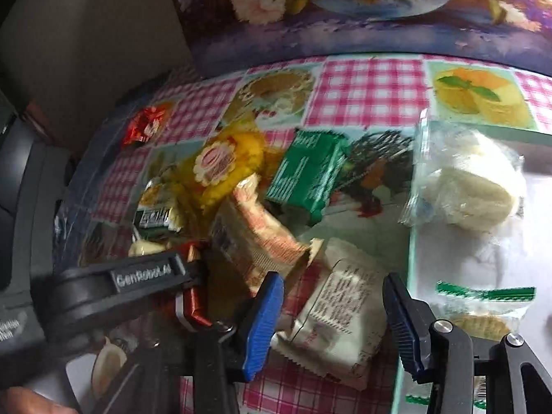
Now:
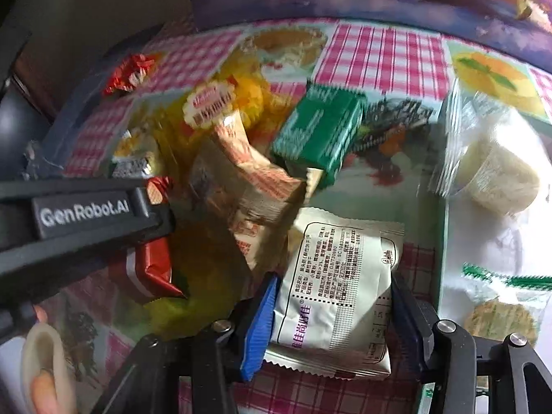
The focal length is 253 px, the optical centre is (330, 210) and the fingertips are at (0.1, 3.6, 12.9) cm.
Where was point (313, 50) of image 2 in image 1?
[303, 92]
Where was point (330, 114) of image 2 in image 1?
[313, 159]
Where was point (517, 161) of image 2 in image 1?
[484, 181]
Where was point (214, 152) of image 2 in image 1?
[233, 216]
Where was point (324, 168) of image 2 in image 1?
[309, 209]
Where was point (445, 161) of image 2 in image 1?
[412, 192]
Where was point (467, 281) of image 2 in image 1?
[441, 297]
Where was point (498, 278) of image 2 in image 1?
[473, 293]
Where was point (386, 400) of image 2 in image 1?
[374, 404]
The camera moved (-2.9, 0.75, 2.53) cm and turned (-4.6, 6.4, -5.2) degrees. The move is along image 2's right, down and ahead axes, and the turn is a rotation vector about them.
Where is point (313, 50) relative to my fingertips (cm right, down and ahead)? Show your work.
Same point in image 1: (303, 92)
Lens distortion: large, but it mostly cancels out here
With the camera's turn undone = (303, 92) rotated by (4.6, -6.4, 5.2) degrees = (285, 61)
Parallax in x = 285 - 313 = -28 px
Pixels from centre = 285 - 330 = -45 px
Depth = (focal length * move right - pixels from centre * move ahead) / parallax = (253 * (-2.9) - (-45) * 2.53) / (-28) = (-733.7 - (-113.85)) / (-28) = -619.85 / (-28) = 22.1 cm
Right of the camera ~ -1.7 cm
Down from the camera ~ -16.4 cm
Offset = (right, down, depth) - fingertips = (-1.7, -16.4, 22.1) - (0.1, 3.6, 12.9) = (-1.8, -20.0, 9.2) cm
Between the fingers? no
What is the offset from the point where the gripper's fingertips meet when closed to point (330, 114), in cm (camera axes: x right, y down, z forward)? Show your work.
Same point in image 1: (313, 159)
Lens distortion: small
With the camera's turn undone = (313, 159) rotated by (4.6, -6.4, 5.2) degrees = (289, 134)
Parallax in x = 289 - 330 = -41 px
Pixels from centre = 289 - 330 = -41 px
Depth = (focal length * move right - pixels from centre * move ahead) / parallax = (253 * (-2.9) - (-41) * 2.53) / (-41) = (-733.7 - (-103.73)) / (-41) = -629.97 / (-41) = 15.4 cm
Right of the camera ~ 0.0 cm
Down from the camera ~ -6.2 cm
Offset = (right, down, depth) - fingertips = (0.0, -6.2, 15.4) - (0.1, 3.6, 12.9) = (-0.1, -9.8, 2.5) cm
Between the fingers? no
